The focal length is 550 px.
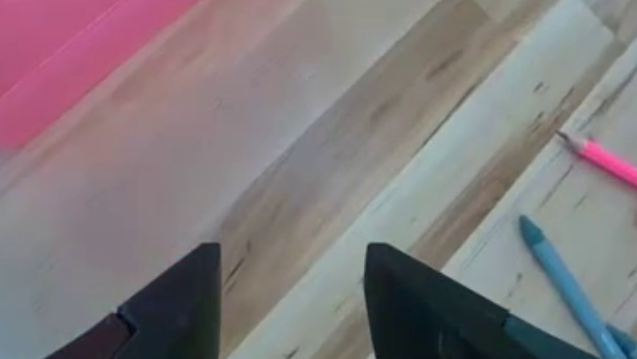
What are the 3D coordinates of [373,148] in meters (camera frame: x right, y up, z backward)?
(0.024, 0.014, -0.256)

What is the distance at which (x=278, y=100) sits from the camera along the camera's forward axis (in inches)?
9.68

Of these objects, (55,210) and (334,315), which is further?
(334,315)

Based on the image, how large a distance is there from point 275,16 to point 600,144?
0.17m

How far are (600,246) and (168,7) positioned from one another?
23.0 cm

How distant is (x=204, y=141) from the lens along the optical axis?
23.3cm

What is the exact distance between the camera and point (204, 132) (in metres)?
0.23

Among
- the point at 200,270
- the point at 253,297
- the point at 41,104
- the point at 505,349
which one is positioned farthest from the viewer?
the point at 253,297

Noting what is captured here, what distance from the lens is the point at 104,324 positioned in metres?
0.07

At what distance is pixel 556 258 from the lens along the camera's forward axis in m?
0.27

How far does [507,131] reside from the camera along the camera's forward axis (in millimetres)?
277

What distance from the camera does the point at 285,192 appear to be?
0.24 meters

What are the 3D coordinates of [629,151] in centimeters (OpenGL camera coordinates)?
(15.6, 1.4, -29.6)

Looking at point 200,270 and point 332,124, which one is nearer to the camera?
point 200,270

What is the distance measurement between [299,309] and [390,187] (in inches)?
2.71

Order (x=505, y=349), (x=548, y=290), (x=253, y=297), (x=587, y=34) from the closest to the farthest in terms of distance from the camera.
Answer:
(x=505, y=349) → (x=253, y=297) → (x=548, y=290) → (x=587, y=34)

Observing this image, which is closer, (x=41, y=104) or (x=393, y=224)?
(x=41, y=104)

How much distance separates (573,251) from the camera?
27.6 cm

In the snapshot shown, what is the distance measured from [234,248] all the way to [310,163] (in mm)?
51

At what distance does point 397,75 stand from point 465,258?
90mm

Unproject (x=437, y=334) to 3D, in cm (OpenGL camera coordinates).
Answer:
(1.6, -2.1, -7.7)

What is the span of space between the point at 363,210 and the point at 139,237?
3.86 inches

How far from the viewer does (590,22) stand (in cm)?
30.3
